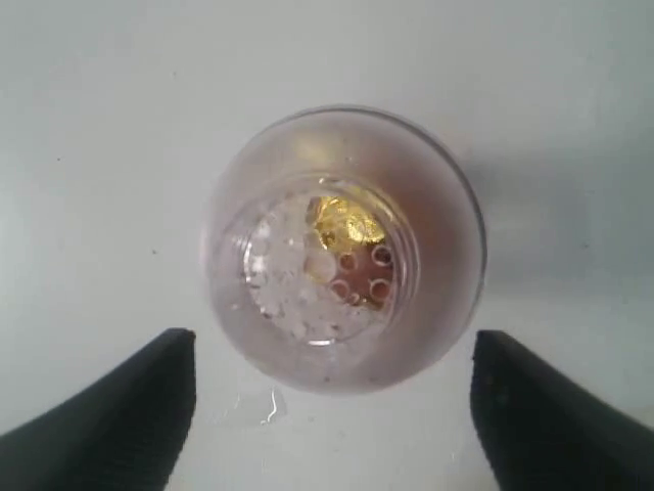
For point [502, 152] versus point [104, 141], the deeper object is point [104, 141].
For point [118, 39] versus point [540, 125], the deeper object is point [118, 39].
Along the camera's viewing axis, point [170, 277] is 35 cm out.
